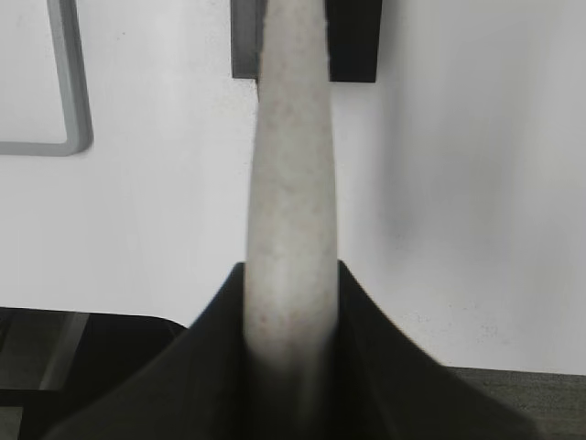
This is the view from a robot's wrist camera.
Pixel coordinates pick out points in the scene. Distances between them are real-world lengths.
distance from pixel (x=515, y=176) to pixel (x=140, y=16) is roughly 232 millimetres
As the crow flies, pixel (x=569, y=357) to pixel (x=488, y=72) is 205 millimetres.
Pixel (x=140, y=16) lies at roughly 247 millimetres from the camera.
